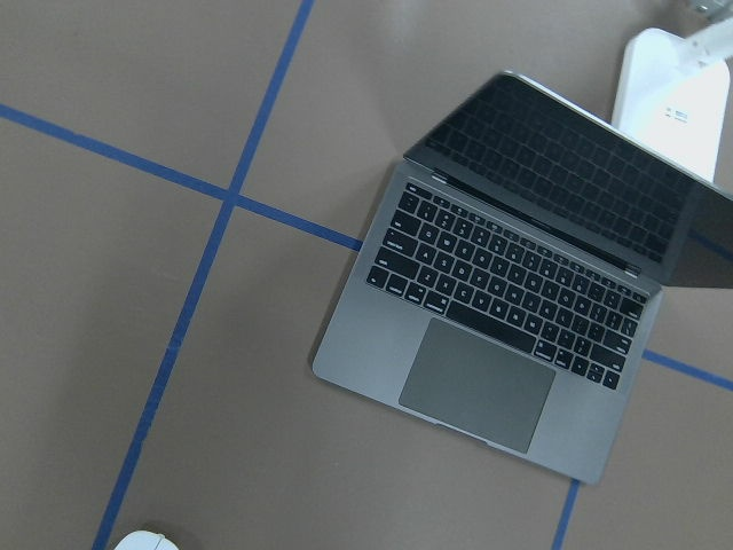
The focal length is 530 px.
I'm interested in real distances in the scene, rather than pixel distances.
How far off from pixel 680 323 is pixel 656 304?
0.041m

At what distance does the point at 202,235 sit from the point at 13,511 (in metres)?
0.263

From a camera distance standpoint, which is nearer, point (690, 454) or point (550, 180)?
point (550, 180)

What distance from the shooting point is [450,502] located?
19.38 inches

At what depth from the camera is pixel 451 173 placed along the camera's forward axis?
1.558ft

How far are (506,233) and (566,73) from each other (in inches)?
7.08

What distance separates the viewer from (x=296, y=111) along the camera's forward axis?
0.477 meters

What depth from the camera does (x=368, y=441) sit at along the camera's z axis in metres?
0.478

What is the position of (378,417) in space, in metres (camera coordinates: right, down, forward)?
(0.011, 0.127, 0.481)

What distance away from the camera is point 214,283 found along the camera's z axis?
1.498ft

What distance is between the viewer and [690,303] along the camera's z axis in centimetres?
55.6

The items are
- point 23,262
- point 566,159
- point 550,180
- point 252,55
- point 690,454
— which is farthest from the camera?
point 690,454

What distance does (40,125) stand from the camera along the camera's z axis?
17.05 inches

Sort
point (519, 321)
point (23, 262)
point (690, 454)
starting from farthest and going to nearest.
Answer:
point (690, 454) > point (519, 321) > point (23, 262)

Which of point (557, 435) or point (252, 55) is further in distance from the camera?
point (557, 435)

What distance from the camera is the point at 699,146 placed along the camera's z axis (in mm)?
557

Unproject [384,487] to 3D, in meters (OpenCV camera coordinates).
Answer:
(0.016, 0.190, 0.480)

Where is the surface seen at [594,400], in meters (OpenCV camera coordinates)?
(0.224, 0.121, 0.520)

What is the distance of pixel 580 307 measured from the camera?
1.707 feet

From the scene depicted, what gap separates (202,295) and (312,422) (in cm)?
14.6

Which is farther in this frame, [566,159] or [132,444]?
[132,444]

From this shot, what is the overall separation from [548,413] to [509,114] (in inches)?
12.05

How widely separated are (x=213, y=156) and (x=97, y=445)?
0.846 ft
